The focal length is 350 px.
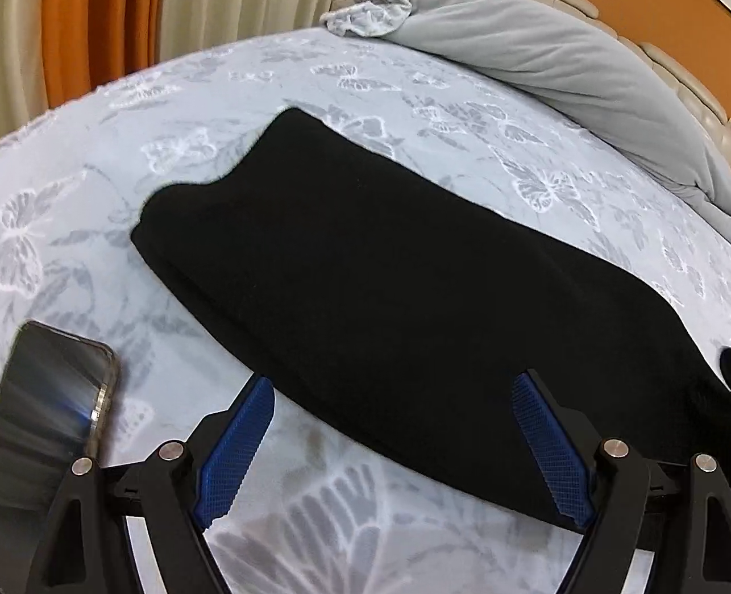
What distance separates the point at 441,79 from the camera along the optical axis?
552mm

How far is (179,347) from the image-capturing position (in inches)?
6.28

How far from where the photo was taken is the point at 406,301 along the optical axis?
0.19 m

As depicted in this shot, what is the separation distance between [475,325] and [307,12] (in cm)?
177.6

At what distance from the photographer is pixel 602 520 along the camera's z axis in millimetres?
47

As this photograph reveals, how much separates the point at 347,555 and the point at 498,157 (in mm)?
418

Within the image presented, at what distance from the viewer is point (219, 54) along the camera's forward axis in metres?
0.42

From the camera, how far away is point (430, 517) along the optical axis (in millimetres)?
137

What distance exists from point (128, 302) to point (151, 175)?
11.8 cm

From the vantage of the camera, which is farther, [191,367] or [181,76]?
[181,76]

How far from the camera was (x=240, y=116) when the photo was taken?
0.30 metres

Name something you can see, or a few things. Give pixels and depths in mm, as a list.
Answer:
- bedspread [108,158]: 226 mm

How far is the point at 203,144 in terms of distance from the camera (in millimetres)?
260

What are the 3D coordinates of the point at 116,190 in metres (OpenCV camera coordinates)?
(-0.189, -0.077, 0.207)

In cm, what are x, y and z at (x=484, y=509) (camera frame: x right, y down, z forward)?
(5.5, 10.4, 14.2)

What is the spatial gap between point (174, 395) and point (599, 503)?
16.7 centimetres

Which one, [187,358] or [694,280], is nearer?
[187,358]

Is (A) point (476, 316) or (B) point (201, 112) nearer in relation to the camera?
(A) point (476, 316)
